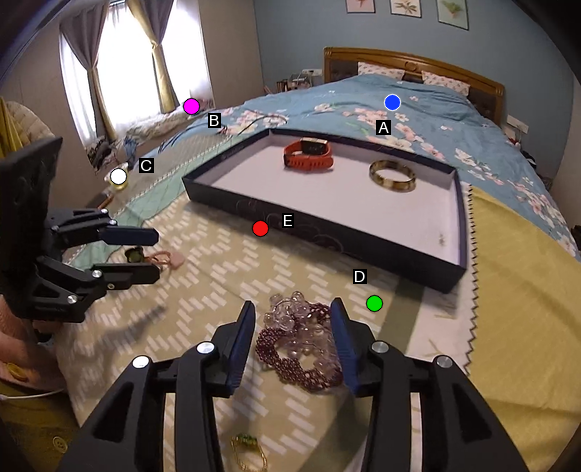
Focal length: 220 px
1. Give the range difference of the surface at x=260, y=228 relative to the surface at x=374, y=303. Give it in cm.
6.2 cm behind.
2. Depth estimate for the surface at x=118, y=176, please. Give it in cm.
About 31.1 cm from the camera.
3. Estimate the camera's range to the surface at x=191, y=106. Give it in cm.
The surface at x=191, y=106 sits about 204.1 cm away.
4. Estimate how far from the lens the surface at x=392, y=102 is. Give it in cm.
Around 88.6 cm.
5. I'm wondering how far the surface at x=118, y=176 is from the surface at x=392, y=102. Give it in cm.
Somewhere around 120.8 cm.
